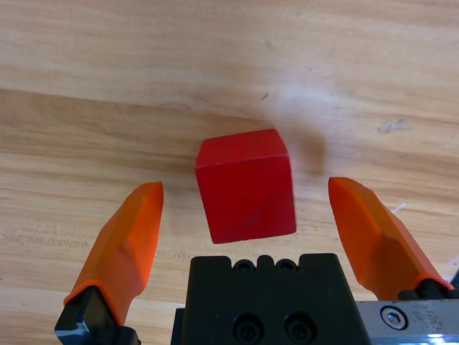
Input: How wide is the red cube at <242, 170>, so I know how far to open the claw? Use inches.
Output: 1.5
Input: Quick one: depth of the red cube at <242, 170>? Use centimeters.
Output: 11.7
